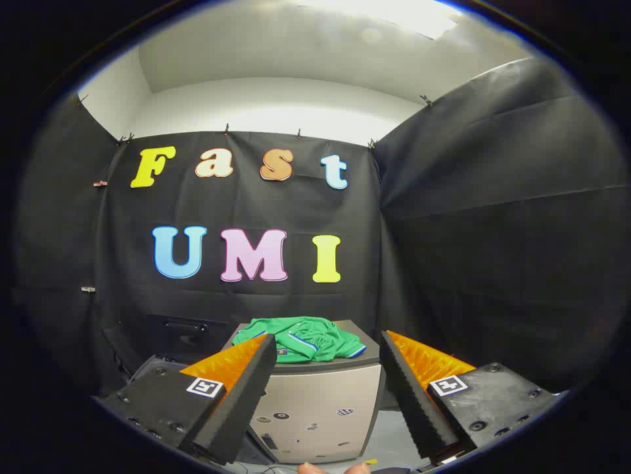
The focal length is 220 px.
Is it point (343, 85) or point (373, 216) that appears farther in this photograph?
point (343, 85)

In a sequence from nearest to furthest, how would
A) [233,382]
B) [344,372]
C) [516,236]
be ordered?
[233,382], [344,372], [516,236]

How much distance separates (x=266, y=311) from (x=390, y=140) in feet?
4.450

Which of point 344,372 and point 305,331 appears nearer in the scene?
point 344,372

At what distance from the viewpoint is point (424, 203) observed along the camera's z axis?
0.905m

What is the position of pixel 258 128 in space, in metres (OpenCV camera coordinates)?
(-0.407, -0.861, 1.286)

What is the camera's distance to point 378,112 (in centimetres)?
164.9

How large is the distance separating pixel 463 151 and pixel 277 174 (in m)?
1.002

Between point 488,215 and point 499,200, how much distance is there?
7.7 centimetres

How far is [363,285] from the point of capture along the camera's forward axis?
3.882 ft

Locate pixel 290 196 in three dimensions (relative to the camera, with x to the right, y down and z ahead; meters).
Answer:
(-0.149, -0.270, 1.230)

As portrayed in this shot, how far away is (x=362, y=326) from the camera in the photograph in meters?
1.121

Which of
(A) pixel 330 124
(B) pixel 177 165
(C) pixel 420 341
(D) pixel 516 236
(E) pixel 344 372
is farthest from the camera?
(A) pixel 330 124

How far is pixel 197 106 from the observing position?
1193 mm

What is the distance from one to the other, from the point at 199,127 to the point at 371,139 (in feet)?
4.196

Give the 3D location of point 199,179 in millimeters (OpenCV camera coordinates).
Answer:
(-679, -387, 1086)

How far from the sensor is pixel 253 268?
1.069m

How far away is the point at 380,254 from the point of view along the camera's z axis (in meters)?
1.223

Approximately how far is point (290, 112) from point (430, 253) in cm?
148.0

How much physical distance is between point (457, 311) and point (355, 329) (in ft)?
1.570

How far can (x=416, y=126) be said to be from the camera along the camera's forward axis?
0.910 meters

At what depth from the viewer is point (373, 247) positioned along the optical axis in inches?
49.24

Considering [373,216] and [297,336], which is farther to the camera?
[373,216]
